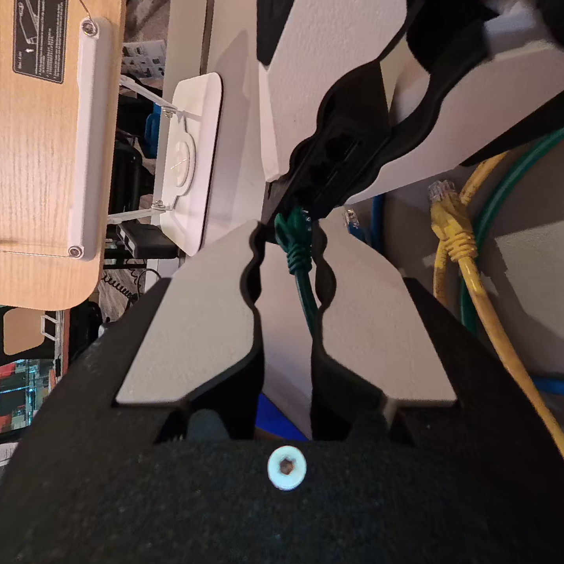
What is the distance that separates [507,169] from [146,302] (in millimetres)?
156

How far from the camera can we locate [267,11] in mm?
70

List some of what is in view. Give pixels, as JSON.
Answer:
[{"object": "green cord", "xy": [297, 254]}]

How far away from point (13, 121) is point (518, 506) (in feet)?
1.30

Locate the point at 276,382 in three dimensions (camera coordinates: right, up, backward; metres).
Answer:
(-0.003, -0.084, -0.288)

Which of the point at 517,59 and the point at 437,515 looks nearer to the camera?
the point at 437,515

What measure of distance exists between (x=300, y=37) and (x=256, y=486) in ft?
0.31

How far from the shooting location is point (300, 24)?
0.07 m

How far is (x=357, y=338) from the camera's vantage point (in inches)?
3.00

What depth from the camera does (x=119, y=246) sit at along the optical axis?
10.006 feet

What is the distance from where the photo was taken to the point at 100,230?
1.036ft

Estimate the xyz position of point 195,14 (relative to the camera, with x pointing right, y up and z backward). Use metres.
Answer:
(-0.115, 0.361, -0.390)

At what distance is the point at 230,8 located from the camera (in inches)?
12.59

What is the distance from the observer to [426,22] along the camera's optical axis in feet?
0.28

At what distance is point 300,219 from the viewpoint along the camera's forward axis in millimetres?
136

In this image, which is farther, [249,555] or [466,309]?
[466,309]

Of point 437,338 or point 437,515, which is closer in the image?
point 437,515

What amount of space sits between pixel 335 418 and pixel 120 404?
19.0 cm
